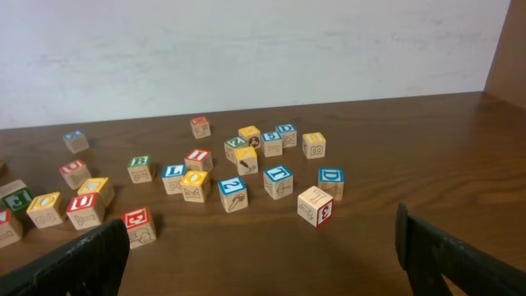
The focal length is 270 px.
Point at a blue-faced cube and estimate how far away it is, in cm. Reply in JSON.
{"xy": [278, 180], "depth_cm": 34.1}
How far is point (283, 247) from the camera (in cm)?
28.8
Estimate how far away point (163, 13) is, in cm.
51.3
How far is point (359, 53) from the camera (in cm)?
57.4
